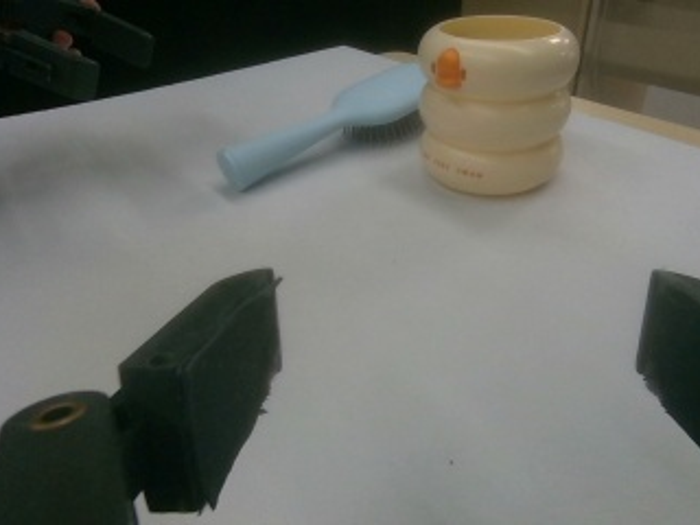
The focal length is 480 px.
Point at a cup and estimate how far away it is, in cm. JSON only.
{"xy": [499, 60], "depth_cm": 26.8}
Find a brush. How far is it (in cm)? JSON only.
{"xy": [375, 108], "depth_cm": 37.4}
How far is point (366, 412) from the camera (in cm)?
19.3
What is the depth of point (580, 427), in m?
0.187
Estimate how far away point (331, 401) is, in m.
0.197
